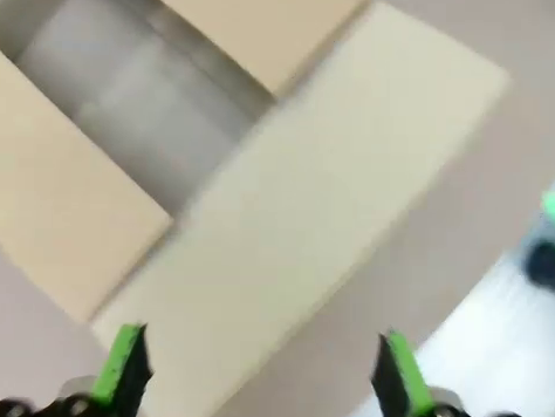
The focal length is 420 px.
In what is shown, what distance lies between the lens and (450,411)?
3.86 inches

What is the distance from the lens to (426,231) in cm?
45.4

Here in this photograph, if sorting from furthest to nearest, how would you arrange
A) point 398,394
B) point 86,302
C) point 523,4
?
point 523,4 → point 86,302 → point 398,394

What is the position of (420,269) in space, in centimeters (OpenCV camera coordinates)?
(16.1, 6.6, 45.2)

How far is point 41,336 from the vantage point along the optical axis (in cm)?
40.0

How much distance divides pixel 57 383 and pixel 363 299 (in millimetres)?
352

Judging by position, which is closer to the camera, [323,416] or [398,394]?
[398,394]

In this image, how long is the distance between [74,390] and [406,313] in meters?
0.405

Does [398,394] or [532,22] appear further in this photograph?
[532,22]

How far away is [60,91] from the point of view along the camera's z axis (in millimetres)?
394

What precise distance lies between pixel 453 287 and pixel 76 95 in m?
0.469

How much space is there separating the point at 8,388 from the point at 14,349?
0.054 meters

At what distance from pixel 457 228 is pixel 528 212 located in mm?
112

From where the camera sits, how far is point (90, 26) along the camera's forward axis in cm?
39.3

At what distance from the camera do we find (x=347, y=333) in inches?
15.80

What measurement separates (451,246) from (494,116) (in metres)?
0.167

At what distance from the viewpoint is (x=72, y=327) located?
40.4 cm

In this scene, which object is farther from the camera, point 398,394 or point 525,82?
point 525,82

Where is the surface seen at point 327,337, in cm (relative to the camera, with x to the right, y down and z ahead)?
(4.9, 12.4, 39.3)

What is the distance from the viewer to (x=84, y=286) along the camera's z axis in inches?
12.32

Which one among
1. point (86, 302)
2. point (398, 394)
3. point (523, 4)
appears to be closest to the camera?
point (398, 394)

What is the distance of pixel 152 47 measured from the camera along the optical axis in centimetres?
40.1

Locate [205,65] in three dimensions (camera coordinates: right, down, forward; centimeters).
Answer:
(-7.0, -14.4, 40.3)
